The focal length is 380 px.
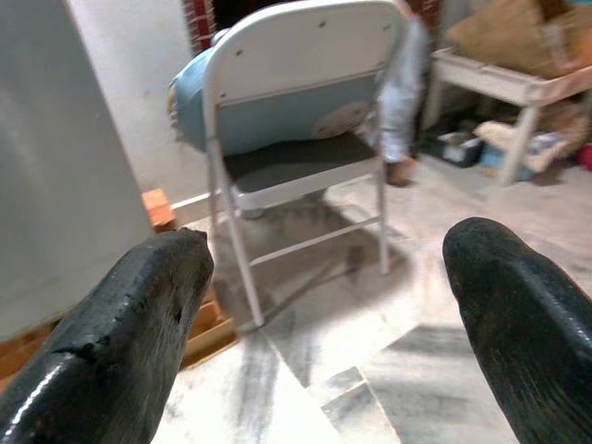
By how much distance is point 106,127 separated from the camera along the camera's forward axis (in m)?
0.678

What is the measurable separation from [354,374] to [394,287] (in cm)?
29.0

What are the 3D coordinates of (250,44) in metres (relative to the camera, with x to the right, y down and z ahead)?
(-0.076, -0.284, 0.608)

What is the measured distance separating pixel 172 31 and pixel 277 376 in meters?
0.932

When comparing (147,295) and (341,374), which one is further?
(341,374)

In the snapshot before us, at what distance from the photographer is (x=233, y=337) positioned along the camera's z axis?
3.145 ft

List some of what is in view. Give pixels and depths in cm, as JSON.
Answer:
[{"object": "folding chair", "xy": [296, 119], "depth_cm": 84.2}]

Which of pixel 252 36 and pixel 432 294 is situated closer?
pixel 252 36

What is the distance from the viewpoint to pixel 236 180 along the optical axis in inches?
32.61

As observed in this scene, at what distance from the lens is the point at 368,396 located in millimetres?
836

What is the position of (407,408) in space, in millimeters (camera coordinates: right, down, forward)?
(242, 416, 811)

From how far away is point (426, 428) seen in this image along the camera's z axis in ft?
2.554

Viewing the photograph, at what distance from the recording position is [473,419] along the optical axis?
78.7 cm

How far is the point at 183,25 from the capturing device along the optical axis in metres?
1.006

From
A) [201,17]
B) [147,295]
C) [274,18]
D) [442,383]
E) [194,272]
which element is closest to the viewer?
[147,295]

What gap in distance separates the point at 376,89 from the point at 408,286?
54.8cm

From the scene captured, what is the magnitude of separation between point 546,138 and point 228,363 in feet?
4.166

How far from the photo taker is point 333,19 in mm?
628
